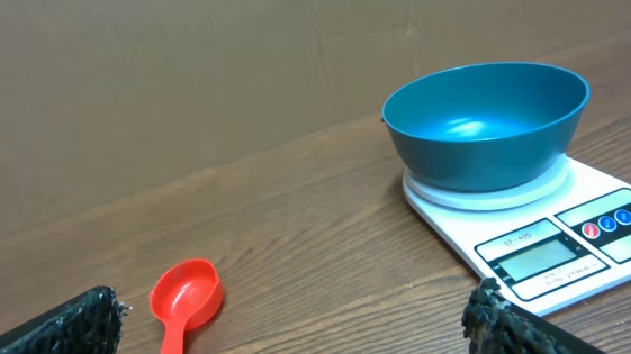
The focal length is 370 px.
the orange-red scoop ahead of fingertips along the gripper's pointing direction - 193 mm.
the bright blue bowl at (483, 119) ahead of fingertips along the gripper's pointing direction - 319 mm.
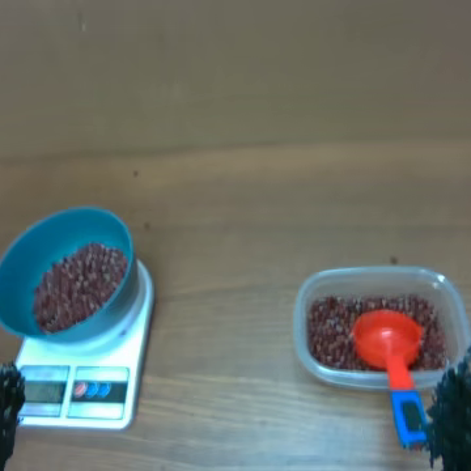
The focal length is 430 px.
the orange-red scoop ahead of fingertips along the gripper's pointing direction - 272 mm.
the white scale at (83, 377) ahead of fingertips along the gripper's pointing direction - 295 mm.
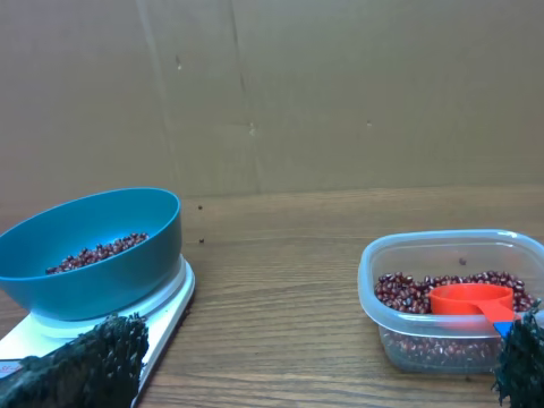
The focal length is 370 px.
the scoop at (460, 298) ahead of fingertips along the gripper's pointing direction - 166 mm.
the bowl at (83, 294) ahead of fingertips along the gripper's pointing direction - 164 mm.
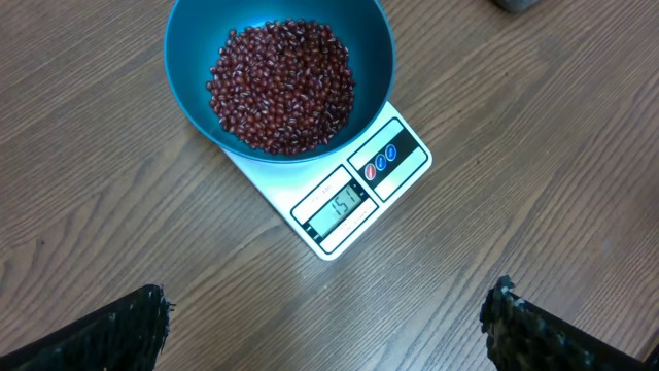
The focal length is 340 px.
the white scale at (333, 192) ahead of fingertips along the gripper's pointing direction - 209 mm.
the blue bowl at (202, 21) ahead of fingertips along the gripper's pointing direction - 224 mm.
